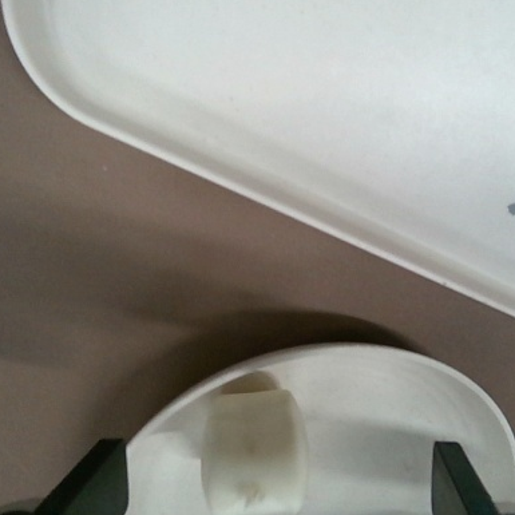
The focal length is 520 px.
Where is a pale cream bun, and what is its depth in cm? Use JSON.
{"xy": [257, 455], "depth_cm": 17.5}
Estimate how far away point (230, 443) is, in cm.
17.8
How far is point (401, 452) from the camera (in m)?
0.246
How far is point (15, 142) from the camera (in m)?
0.163
